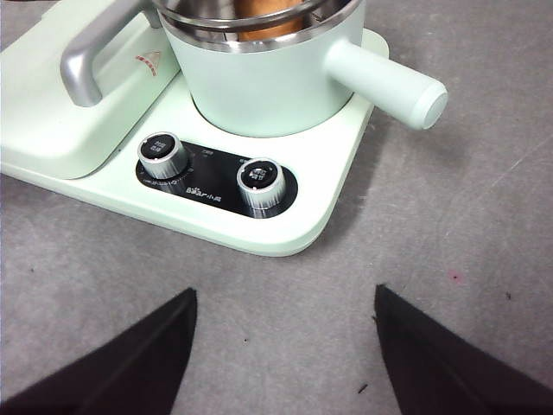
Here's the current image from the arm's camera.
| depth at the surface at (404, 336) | 0.094 m |
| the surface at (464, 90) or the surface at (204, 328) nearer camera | the surface at (204, 328) |
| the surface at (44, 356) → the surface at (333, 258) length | 0.232 m |
